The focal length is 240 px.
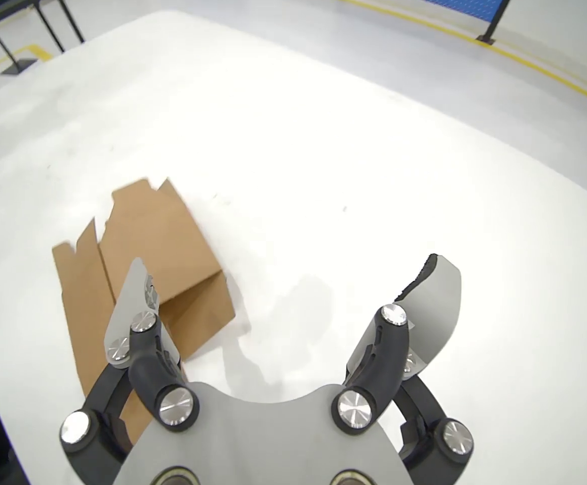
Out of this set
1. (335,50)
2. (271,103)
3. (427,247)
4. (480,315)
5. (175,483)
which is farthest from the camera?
(335,50)

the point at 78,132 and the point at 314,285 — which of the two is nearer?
the point at 314,285

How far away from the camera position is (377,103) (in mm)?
359

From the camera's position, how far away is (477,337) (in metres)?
0.20

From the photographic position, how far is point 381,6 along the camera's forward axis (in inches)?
87.07

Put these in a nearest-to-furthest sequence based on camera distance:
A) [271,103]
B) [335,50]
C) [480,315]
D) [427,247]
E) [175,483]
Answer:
1. [175,483]
2. [480,315]
3. [427,247]
4. [271,103]
5. [335,50]

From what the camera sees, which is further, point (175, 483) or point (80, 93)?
point (80, 93)

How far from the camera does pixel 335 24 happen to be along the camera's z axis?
6.506ft

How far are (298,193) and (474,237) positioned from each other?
193 millimetres

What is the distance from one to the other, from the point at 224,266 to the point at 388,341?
0.18 metres

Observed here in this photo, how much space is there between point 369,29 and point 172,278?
2.64m

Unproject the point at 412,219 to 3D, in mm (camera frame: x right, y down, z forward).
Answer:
(125, -25, 262)

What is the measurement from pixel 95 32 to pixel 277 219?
9.867 ft

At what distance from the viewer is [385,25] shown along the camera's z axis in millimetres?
1988

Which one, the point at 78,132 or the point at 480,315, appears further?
the point at 78,132

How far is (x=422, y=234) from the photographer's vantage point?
0.25 m

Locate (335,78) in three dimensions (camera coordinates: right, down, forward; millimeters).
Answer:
(67, -272, 392)

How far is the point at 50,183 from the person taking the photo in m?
0.27

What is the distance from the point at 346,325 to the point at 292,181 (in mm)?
168

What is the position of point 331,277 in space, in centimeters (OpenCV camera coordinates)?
(3.3, 3.2, 23.0)

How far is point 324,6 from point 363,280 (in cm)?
305.1

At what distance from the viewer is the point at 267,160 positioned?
30.0 centimetres

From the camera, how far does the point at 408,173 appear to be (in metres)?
0.29
